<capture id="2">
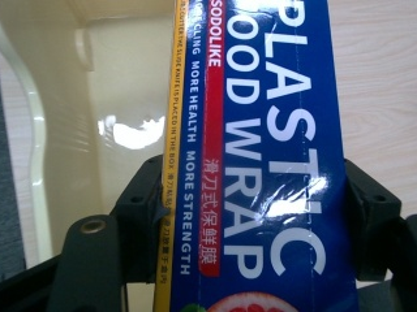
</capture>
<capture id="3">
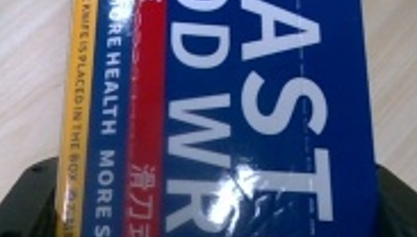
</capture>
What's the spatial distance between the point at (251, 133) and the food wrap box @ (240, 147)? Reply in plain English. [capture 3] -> The distance of the point at (251, 133) from the food wrap box @ (240, 147) is about 0.3 cm.
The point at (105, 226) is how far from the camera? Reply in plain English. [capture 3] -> The point at (105, 226) sits 7.9 cm from the camera.
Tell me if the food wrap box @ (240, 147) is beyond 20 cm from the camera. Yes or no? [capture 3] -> No.
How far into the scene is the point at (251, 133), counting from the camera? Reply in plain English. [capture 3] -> From where the picture was taken, the point at (251, 133) is about 8.8 cm away.
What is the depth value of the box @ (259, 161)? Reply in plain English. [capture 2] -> The distance from the camera to the box @ (259, 161) is 8.6 cm.
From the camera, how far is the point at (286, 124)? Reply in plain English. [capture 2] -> The point at (286, 124) appears at a camera distance of 9.0 cm.
